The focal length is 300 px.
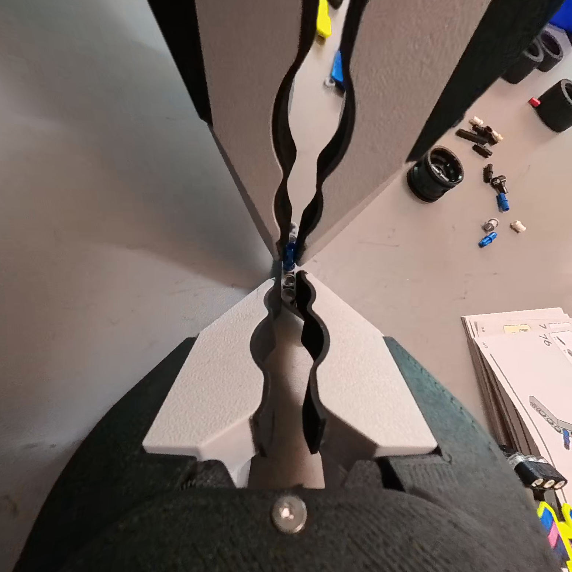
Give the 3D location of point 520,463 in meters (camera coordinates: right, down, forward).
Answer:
(0.102, 0.077, 0.122)

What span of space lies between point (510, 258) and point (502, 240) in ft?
0.049

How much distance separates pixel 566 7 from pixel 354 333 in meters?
0.550

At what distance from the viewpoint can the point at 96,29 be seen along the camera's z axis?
172 mm

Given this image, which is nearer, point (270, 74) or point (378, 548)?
point (378, 548)

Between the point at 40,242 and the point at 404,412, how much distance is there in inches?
5.99

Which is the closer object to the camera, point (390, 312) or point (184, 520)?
point (184, 520)

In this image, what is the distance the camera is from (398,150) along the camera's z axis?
88 mm

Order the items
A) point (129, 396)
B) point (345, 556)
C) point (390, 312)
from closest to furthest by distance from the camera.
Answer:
1. point (345, 556)
2. point (129, 396)
3. point (390, 312)

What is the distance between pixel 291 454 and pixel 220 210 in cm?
12.6

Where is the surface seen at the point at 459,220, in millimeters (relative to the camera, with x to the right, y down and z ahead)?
(128, -47, 221)

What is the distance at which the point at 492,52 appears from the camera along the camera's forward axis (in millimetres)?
69

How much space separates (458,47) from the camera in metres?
0.069

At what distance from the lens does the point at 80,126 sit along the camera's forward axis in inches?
5.95

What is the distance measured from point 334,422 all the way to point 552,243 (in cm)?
29.0

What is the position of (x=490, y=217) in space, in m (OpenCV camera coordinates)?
(0.160, -0.052, 0.235)

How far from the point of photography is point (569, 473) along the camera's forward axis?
0.149 metres

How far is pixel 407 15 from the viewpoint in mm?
67

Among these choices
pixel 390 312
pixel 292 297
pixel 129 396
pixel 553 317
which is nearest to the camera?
pixel 129 396

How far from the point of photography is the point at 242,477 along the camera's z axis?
0.394ft

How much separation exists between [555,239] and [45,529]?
1.149ft

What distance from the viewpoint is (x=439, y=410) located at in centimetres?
6.9

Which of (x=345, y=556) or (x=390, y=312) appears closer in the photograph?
(x=345, y=556)
